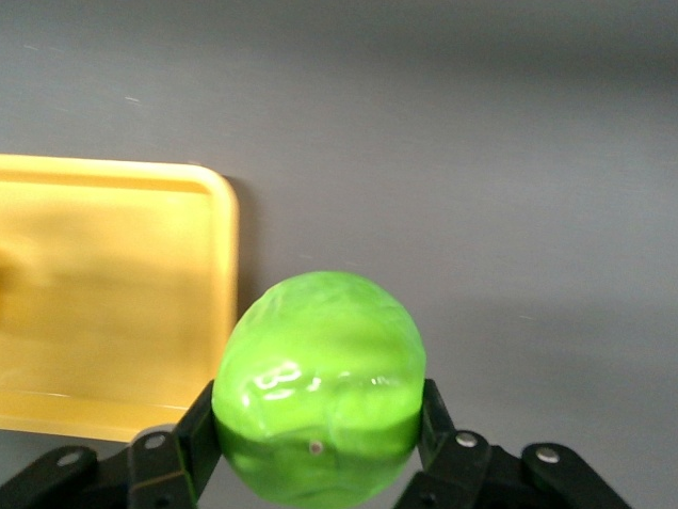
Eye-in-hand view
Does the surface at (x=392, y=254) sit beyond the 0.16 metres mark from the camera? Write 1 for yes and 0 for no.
1
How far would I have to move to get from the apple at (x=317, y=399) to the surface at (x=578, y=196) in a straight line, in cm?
Roughly 32.4 centimetres.
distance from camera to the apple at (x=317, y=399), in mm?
Depth: 126 millimetres.
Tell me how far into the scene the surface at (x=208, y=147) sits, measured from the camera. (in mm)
It's roughly 372 millimetres from the lens.
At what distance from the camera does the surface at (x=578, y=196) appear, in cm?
35.2 centimetres, roughly.
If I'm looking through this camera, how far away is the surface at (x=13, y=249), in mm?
The camera is 404 millimetres from the surface at (x=13, y=249).
